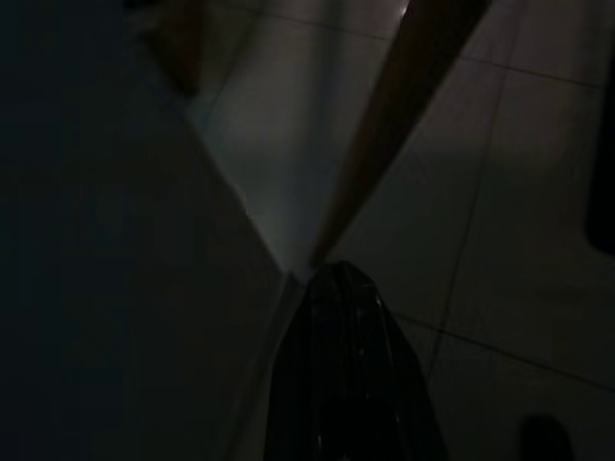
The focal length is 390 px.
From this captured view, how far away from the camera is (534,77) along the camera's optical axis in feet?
2.675

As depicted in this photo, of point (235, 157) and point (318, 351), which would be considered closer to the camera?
point (318, 351)

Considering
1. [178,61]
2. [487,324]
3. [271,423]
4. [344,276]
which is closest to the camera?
[271,423]

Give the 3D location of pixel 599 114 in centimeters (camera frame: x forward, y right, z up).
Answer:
(79.5, 60.8, 24.3)

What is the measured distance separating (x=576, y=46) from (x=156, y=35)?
0.906 m

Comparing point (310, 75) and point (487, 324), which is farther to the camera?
point (310, 75)

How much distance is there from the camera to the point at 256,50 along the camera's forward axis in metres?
0.865

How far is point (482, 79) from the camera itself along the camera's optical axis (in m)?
0.815

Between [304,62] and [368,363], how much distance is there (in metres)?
0.871

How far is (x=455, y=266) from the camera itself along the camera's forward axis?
69.7 cm

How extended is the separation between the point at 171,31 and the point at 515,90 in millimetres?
744

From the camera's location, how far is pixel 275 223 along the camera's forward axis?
2.495 ft

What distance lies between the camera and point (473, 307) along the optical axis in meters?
0.676

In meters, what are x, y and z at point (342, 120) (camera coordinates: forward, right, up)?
(0.811, 0.073, 0.232)

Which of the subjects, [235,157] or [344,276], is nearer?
[344,276]

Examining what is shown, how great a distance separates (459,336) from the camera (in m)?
0.663

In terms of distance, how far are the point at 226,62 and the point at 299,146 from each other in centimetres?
27.0

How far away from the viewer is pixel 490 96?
0.805m

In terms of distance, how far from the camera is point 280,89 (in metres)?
0.836

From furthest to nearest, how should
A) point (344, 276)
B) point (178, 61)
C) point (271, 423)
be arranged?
point (178, 61) > point (344, 276) > point (271, 423)

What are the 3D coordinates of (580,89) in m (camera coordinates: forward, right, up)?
(0.808, 0.579, 0.299)

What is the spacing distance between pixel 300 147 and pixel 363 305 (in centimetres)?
74.3

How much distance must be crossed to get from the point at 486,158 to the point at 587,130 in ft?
0.758
